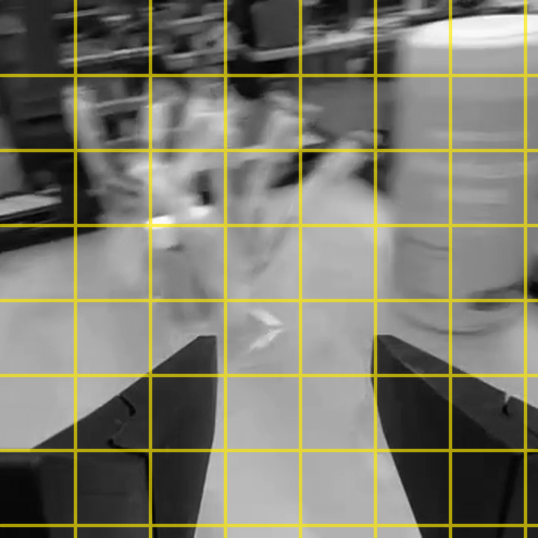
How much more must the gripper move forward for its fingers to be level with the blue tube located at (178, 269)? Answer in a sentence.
The remaining forward travel before the fingers are even with the blue tube located at (178, 269) is 0.265 meters.
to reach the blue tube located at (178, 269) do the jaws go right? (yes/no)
no
